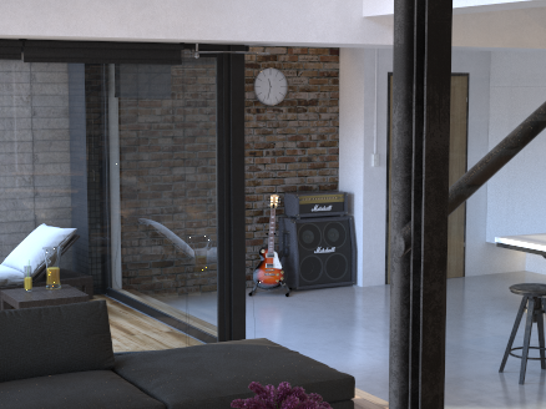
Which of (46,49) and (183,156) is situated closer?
(46,49)

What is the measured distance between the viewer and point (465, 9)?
40.1 inches

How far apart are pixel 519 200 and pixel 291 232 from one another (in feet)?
31.8

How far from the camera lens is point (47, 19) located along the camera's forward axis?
240 inches

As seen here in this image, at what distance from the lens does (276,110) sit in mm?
10883

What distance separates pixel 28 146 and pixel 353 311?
3799 millimetres

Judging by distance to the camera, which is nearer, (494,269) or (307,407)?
(494,269)

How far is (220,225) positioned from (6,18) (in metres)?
2.05

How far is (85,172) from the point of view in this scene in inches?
281

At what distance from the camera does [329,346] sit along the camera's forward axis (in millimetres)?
8481

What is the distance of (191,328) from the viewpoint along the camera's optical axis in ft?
24.2

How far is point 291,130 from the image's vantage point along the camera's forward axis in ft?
36.0

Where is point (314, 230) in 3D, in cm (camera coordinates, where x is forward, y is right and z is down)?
(1084, 41, 25)

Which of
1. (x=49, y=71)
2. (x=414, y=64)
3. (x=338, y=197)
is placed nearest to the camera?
(x=414, y=64)

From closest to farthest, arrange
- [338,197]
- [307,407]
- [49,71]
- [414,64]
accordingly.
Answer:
[414,64] < [307,407] < [49,71] < [338,197]

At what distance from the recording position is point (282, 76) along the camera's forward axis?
10834mm

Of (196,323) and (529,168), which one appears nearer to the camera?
(529,168)

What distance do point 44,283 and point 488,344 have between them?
634cm

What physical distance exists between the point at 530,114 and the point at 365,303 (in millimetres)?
9159

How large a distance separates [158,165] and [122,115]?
1.30ft

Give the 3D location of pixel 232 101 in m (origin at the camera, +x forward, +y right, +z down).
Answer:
(7.23, -0.26, -0.67)

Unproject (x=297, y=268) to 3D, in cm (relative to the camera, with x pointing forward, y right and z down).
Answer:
(1071, 24, 62)

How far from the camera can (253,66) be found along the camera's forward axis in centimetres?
1072
